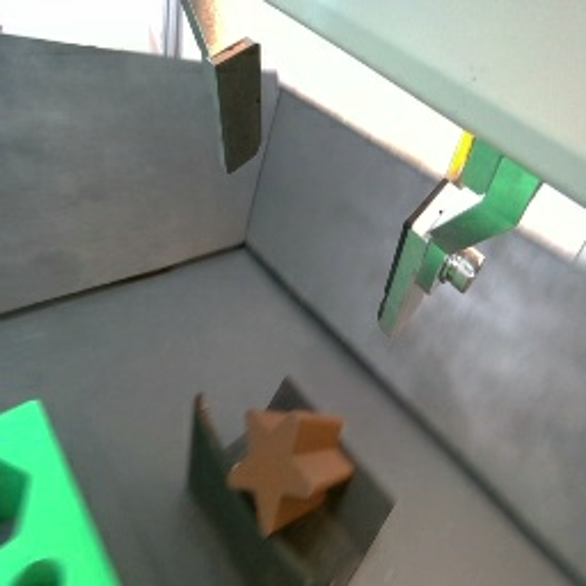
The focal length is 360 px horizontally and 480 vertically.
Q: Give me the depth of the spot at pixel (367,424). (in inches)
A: 14.4 in
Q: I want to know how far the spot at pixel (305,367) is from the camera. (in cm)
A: 40.0 cm
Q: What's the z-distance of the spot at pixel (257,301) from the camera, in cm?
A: 45.8 cm
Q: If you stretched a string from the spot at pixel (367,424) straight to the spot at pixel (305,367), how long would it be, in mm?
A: 80 mm
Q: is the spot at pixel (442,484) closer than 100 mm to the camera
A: No
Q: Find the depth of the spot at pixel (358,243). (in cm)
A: 46.3 cm
